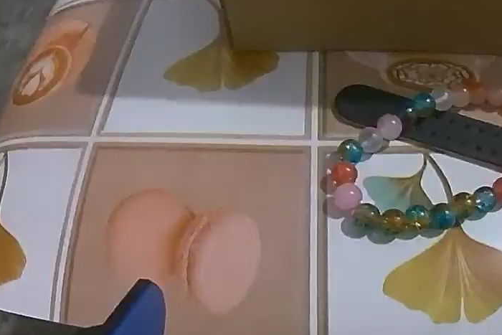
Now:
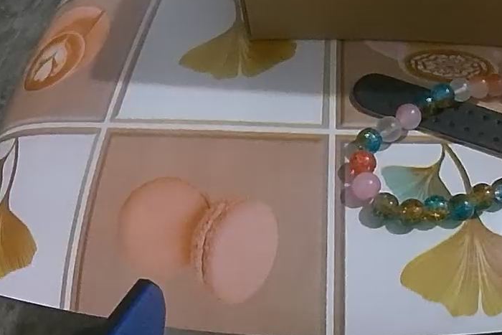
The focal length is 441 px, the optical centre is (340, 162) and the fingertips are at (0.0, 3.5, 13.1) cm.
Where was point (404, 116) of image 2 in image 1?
[384, 126]
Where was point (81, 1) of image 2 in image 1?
[67, 14]
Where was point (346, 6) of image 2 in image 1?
[326, 17]
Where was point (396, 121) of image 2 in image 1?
[377, 132]
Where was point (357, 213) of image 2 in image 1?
[339, 223]
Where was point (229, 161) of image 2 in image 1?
[213, 174]
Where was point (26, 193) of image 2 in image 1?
[15, 206]
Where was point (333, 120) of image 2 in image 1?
[315, 131]
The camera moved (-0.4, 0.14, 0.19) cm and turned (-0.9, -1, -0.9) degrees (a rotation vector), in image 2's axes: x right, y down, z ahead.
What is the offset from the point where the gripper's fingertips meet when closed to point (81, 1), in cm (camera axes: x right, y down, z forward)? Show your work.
In image 1: (67, 14)
Lens distortion: too large to triangulate
Estimated depth ≈ 21.5 cm
Right of the camera ≈ -15.3 cm
Down from the camera ≈ -9.5 cm
From the fingertips = (right, down, depth) - fingertips = (-15.3, -9.5, 21.5) - (0.0, 3.5, 13.1) = (-15.3, -13.0, 8.4) cm
Between the fingers? no
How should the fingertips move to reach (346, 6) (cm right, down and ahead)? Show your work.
In image 1: (326, 17)
Lens distortion: small
With the camera's turn undone = (326, 17) rotated by (0.9, 1, 0.9) degrees = (336, 9)
Disparity in x = 336 - 346 = -10 px
Pixels from centre = 336 - 340 = -4 px
Depth = (focal length × move right - pixels from centre × move ahead) / disparity = (441 × (-0.4) - (-4) × 0.19) / (-10) = (-176.4 - (-0.76)) / (-10) = -175.64 / (-10) = 17.6 cm
Right of the camera ≈ 0.2 cm
Down from the camera ≈ -6.5 cm
From the fingertips = (right, down, depth) - fingertips = (0.2, -6.5, 17.6) - (0.0, 3.5, 13.1) = (0.2, -10.0, 4.5) cm
Between the fingers? no
